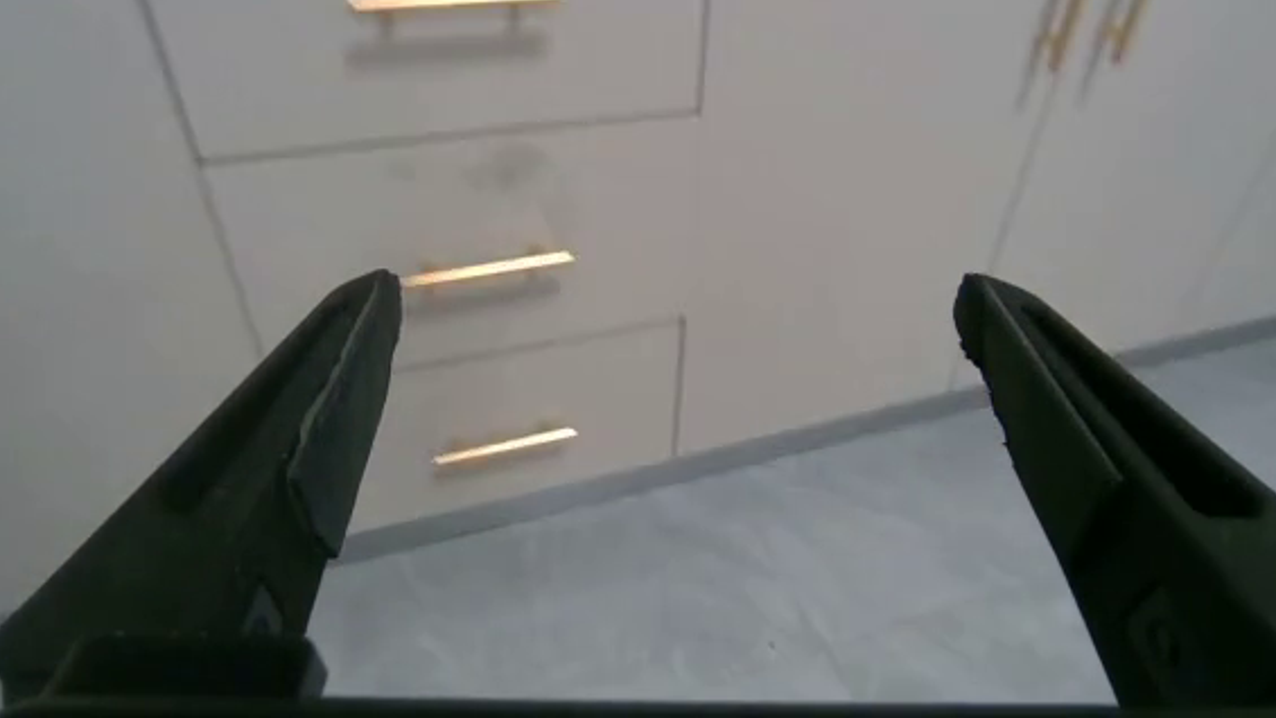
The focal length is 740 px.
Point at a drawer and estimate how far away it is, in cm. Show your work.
Location: (303, 73)
Edges: (161, 32), (698, 32)
Size in the image = 698 − 161 = 537 px
Real size ≈ 38.4 cm
Distance from the camera = focal length × real size / size in the image = 740 × 38.4 / 537 = 52.9 cm
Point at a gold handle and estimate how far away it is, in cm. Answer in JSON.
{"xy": [1116, 30], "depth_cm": 75.1}
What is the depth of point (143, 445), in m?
0.64
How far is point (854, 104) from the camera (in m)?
0.69
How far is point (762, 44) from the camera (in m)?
0.62
